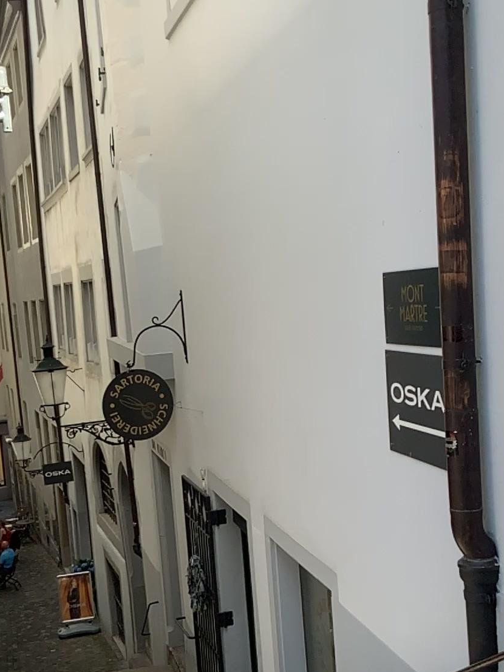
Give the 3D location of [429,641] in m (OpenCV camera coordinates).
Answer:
(0.68, 1.17, 3.69)

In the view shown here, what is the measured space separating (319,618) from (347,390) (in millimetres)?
1341

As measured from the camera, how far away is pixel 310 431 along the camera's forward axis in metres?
4.73

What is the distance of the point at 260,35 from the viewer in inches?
197

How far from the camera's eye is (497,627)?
3079mm

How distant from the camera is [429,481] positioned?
3.58 meters

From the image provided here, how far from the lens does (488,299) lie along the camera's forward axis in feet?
9.92

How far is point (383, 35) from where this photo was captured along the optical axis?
3.70 metres

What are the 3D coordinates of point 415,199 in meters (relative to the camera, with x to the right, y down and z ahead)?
(0.57, -0.48, 3.51)

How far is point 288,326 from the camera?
16.3 ft

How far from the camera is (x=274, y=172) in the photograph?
4937 millimetres

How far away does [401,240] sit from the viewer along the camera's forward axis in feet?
11.9

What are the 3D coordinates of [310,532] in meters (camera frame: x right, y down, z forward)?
(0.30, 0.99, 4.86)
